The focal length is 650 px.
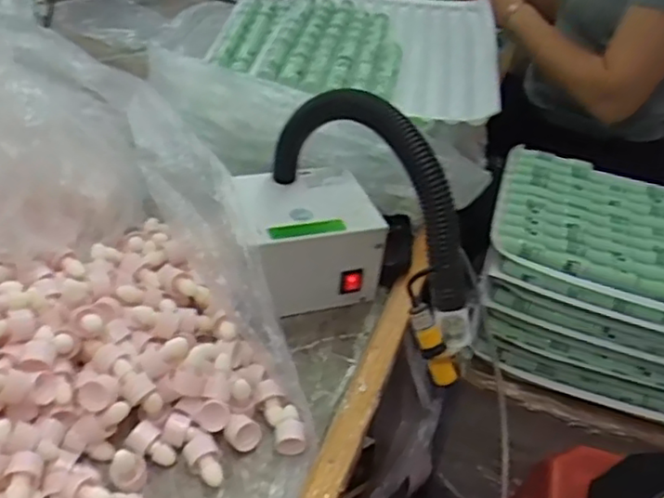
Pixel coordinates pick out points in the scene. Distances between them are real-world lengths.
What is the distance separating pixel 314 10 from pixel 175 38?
0.851 feet

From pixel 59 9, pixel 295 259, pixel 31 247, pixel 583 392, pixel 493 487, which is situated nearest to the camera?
pixel 31 247

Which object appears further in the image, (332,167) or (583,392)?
(583,392)

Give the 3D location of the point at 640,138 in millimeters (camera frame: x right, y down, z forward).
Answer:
(547, -195, 1156)

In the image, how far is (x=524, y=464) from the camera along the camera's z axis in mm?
1002

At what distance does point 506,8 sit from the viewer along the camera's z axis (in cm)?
115.0

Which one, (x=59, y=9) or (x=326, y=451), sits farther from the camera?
(x=59, y=9)

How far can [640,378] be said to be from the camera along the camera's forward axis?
2.811 ft

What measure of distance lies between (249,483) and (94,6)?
1.205 metres

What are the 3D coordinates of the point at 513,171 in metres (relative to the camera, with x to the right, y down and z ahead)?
(0.279, -0.120, 1.003)

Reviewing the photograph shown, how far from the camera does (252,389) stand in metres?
0.595

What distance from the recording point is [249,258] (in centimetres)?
59.8

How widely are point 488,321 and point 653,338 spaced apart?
0.202 metres

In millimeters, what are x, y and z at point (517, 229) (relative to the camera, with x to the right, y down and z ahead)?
(246, -25, 862)

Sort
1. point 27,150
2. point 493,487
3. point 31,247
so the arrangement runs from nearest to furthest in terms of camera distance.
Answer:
point 27,150
point 31,247
point 493,487

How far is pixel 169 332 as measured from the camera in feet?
1.979

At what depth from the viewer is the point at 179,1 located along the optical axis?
1.556 metres

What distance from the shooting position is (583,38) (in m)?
1.246

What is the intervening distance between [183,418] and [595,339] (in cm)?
55.1

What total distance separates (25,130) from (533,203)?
0.663 metres

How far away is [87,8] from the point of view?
139.9 centimetres

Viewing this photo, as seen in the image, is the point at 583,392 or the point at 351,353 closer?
the point at 351,353

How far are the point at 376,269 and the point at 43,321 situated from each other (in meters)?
0.332
